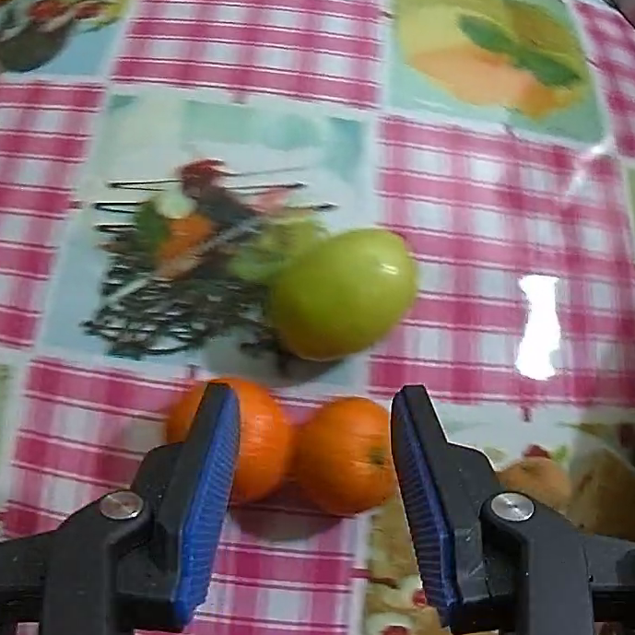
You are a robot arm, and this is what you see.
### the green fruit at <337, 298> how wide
50 mm

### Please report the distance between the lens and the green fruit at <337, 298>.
174 mm

